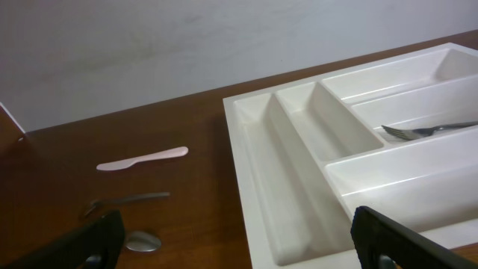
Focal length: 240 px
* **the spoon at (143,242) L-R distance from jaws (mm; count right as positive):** -111
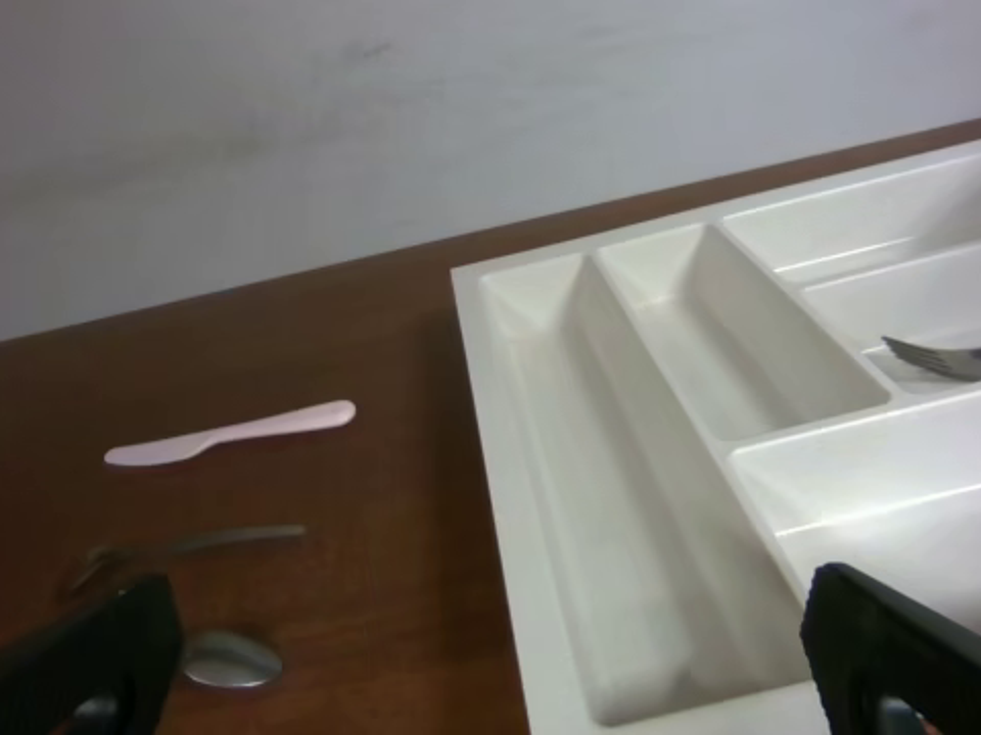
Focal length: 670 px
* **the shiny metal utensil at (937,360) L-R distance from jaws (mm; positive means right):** 230
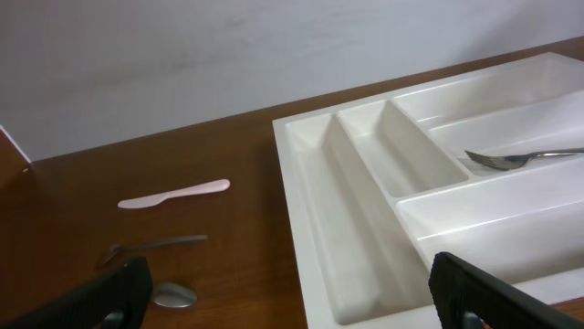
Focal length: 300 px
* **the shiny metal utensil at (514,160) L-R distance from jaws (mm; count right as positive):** 256
